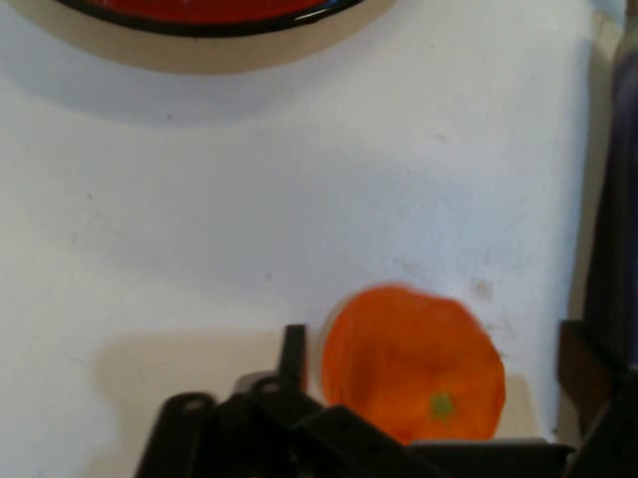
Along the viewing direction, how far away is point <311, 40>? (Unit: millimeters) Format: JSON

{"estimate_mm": 262}

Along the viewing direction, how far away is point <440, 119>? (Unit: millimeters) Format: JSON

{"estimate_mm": 259}

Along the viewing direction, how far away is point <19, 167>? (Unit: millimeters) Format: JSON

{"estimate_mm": 254}

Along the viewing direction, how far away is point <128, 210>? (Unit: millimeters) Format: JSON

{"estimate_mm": 252}

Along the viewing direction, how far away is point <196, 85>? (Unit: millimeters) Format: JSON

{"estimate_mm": 259}

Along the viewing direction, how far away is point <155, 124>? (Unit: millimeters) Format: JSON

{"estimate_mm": 257}

